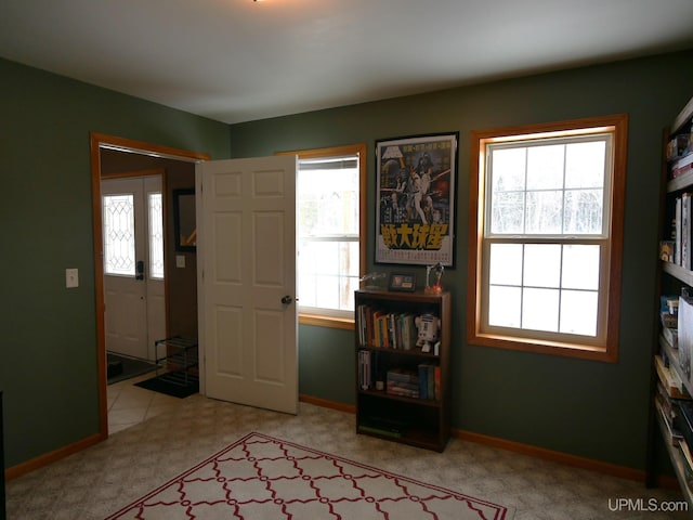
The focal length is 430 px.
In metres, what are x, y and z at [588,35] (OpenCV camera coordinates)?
(1.21, -1.12, 2.13)

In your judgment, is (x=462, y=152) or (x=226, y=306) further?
(x=226, y=306)

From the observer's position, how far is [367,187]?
3311 millimetres

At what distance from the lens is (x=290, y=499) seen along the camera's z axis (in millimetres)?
2322

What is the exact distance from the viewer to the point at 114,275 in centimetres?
490

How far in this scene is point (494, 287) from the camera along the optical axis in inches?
118

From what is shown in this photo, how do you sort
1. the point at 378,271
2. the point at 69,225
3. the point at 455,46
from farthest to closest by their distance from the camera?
the point at 378,271 → the point at 69,225 → the point at 455,46

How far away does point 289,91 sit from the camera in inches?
120

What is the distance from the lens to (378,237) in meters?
3.27

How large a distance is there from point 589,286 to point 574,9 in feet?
5.23

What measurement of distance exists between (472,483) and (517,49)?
245 centimetres

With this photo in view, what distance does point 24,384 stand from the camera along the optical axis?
2555 mm

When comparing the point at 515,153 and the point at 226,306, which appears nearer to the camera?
the point at 515,153

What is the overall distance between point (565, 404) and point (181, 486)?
238cm

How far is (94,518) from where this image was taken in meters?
2.17

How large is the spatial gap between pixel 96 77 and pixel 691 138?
3285mm

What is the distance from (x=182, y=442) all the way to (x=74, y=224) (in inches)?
64.3

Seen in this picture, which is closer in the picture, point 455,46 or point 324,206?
point 455,46

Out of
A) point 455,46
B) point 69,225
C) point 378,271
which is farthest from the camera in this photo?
point 378,271

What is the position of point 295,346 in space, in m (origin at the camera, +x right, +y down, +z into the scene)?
(-0.40, 0.67, 3.35)

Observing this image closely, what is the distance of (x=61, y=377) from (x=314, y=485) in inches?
69.3

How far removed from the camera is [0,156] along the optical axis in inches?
95.3

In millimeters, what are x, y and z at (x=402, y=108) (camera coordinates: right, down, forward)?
(410, -1111, 3145)
